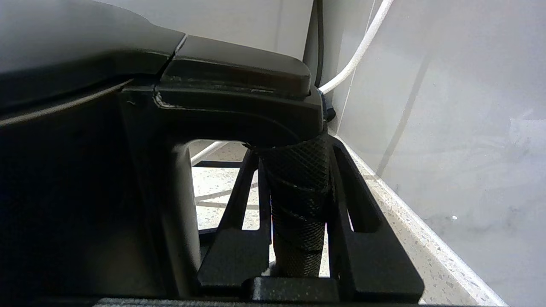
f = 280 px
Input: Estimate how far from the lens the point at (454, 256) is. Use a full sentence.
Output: The picture puts the point at (454, 256) at a depth of 22.0cm.
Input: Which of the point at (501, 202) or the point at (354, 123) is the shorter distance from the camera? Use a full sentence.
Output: Between the point at (501, 202) and the point at (354, 123), the one closer to the camera is the point at (501, 202).
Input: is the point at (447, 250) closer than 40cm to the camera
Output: Yes.
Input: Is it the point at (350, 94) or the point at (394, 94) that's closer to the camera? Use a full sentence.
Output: In the depth comparison of the point at (350, 94) and the point at (394, 94), the closer one is the point at (394, 94).
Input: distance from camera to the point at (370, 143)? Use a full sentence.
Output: The estimated depth of the point at (370, 143) from the camera is 30.6cm.
